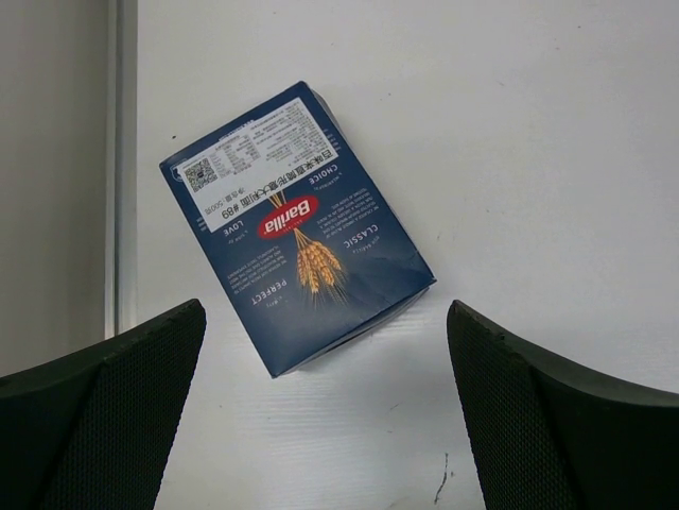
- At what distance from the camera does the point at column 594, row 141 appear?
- That's 37.3 centimeters.
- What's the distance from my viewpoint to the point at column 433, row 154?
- Close to 38.8 centimeters.
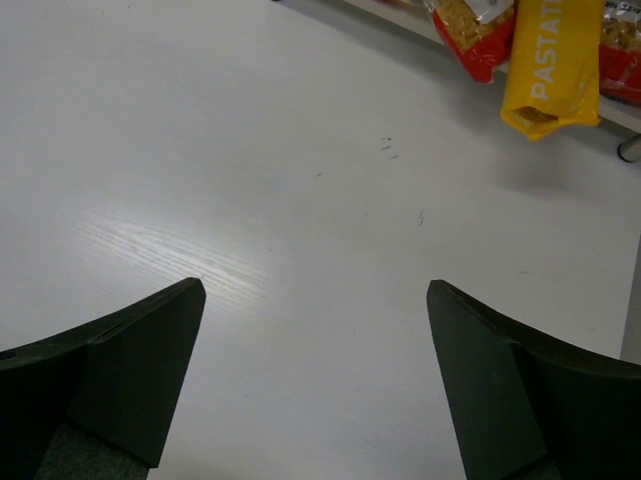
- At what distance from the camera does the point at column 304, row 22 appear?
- That's 47.0 centimeters.
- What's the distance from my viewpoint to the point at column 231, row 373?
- Close to 37.1 centimeters.
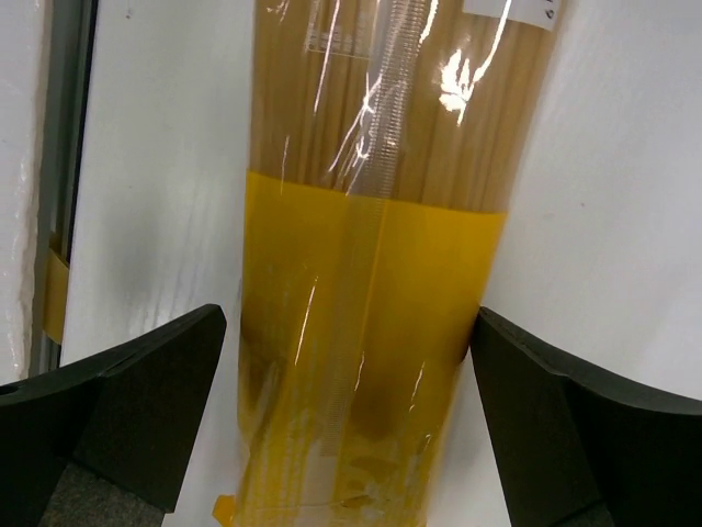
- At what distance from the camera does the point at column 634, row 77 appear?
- That's 12.9 centimeters.
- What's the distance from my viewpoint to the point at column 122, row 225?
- Close to 15.4 centimeters.
